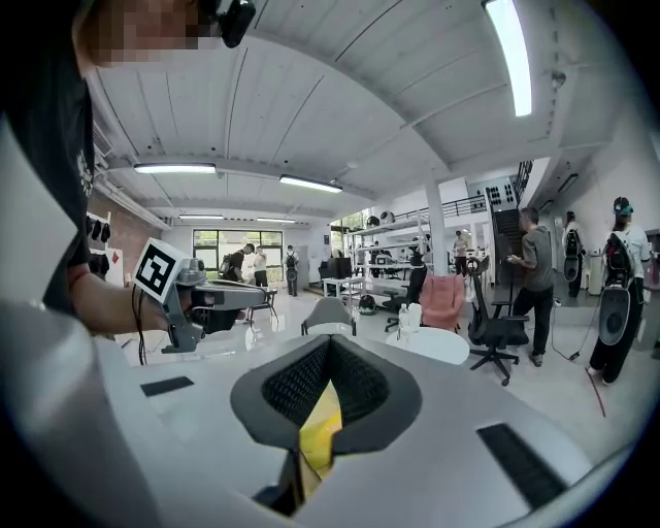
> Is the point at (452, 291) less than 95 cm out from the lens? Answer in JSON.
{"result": false}
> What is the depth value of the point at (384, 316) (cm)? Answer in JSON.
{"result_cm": 295.1}
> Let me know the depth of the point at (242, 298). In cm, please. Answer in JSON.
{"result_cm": 20.2}
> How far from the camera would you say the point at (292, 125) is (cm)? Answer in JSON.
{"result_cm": 155.8}
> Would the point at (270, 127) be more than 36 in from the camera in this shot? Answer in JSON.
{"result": true}
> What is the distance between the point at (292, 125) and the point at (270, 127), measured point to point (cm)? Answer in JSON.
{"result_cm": 27.6}
